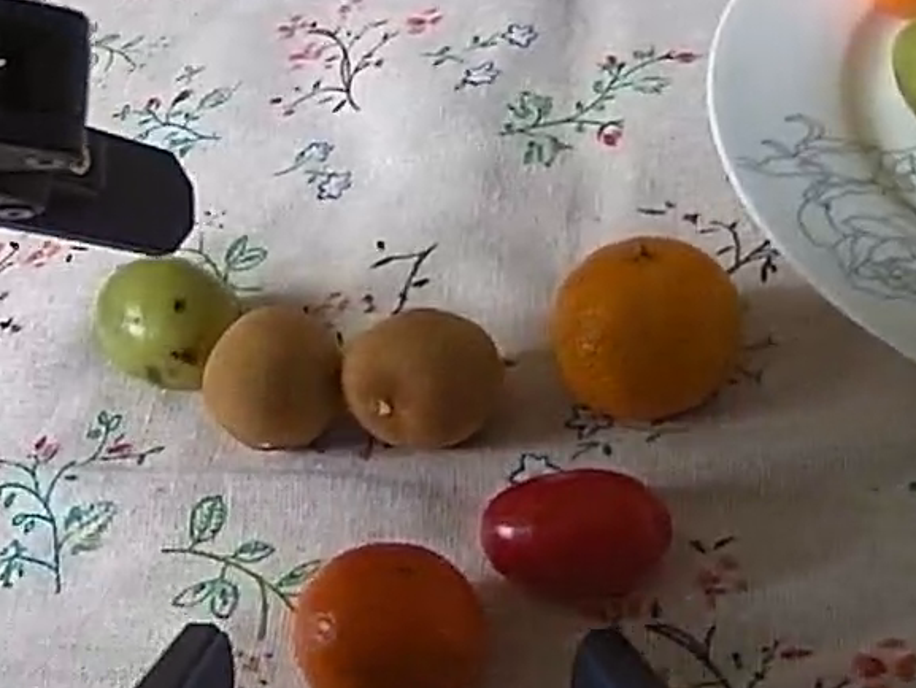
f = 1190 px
Reading the image from right to left, which do you come to first, the red tomato seen at (575, 537) or the large orange seen at (391, 615)?
Answer:
The red tomato
If the large orange seen at (391, 615) were pushed straight toward the red tomato seen at (575, 537), which way would it move from the camera's view, left or right?
Answer:
Right
